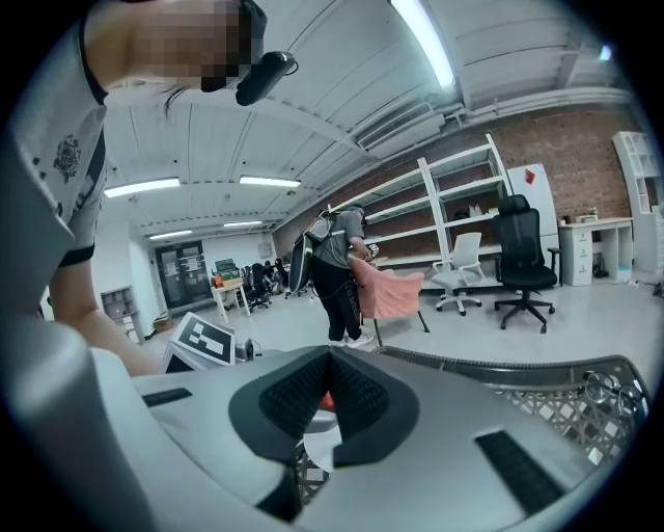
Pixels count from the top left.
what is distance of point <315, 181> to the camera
3.31 metres
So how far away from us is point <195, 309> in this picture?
3.81 metres
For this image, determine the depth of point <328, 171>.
3.00 metres
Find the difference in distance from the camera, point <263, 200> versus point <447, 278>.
2.19 metres
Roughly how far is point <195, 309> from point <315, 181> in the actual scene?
5.05 metres
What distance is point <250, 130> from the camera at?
1.44 metres
